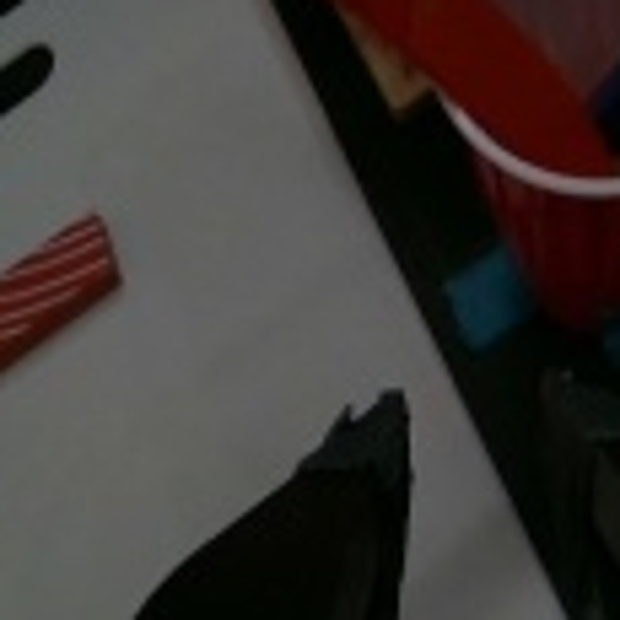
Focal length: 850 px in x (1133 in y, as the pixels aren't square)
(1) What's the z-distance of the red strip at 29,310 from the camera?
Options: 36 centimeters | 74 centimeters | 18 centimeters
Solution: 36 centimeters
(2) Could you estimate how far the white cutting board at 67,558 is from the camera?
Options: 21 centimeters | 33 centimeters
Solution: 33 centimeters
(3) What is the true 3D distance from the white cutting board at 67,558 to the red strip at 29,310?
Options: 15 centimeters | 8 centimeters
Solution: 8 centimeters
(4) nearer the camera? the spot at 266,218 or the spot at 466,390
Options: the spot at 266,218 | the spot at 466,390
Solution: the spot at 466,390
(5) How far away from the viewer does the spot at 460,202 sit?
Options: 34 centimeters | 50 centimeters | 75 centimeters
Solution: 34 centimeters
(6) How much distance separates the camera from the spot at 320,315?
Options: 16 centimeters | 34 centimeters | 8 centimeters
Solution: 34 centimeters
